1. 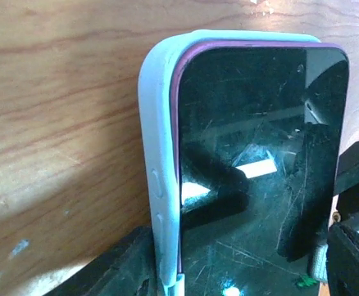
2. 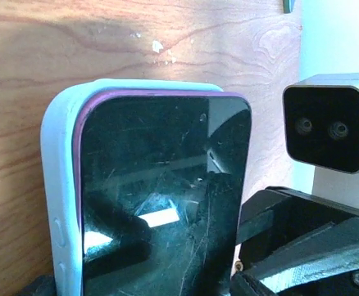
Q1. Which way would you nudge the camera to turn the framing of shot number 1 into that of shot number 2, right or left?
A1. Right.

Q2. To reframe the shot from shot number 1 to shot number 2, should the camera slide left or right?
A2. Right.

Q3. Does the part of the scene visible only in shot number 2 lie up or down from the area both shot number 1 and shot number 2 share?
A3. Up.

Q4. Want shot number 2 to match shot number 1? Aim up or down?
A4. Down.

